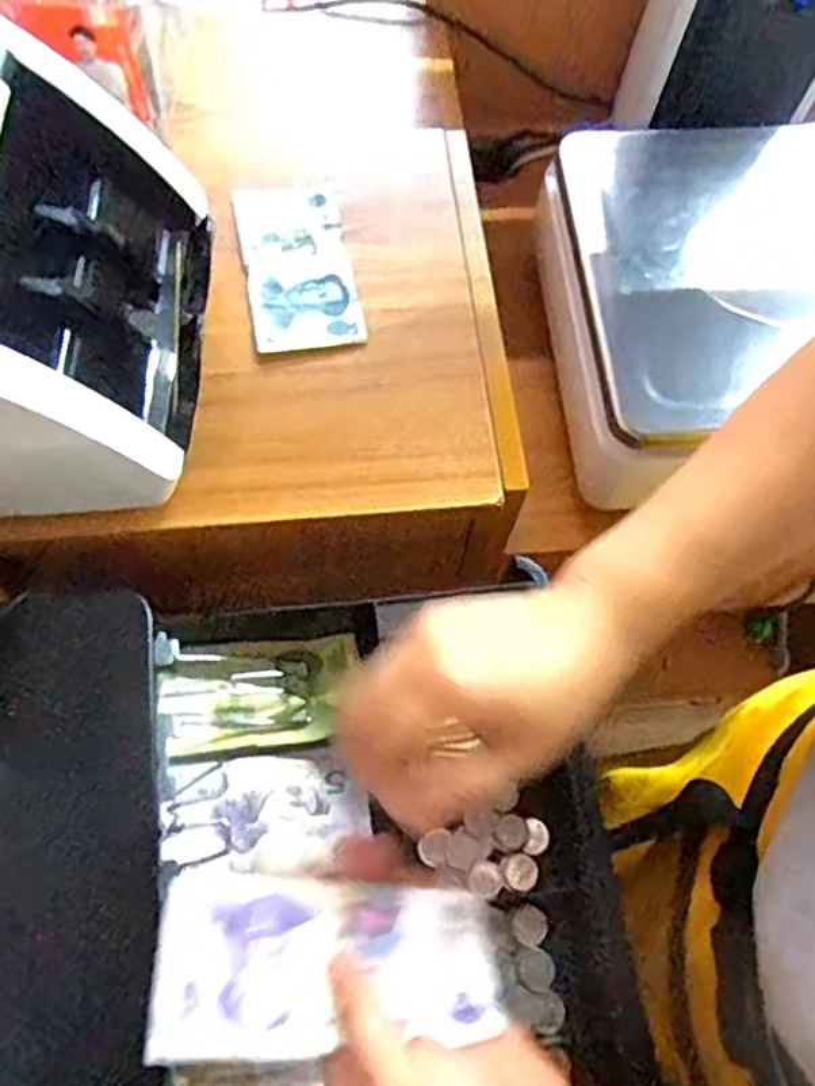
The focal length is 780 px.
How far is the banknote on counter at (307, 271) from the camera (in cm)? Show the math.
Opposite edges: (286, 187), (312, 350)
True size ~ 11.0 cm
Apparent size = sqrt((312 - 286)**2 + (350 - 187)**2) = 165 px
Depth = focal length * true size / apparent size = 780 * 11.0 / 165 = 52.0 cm
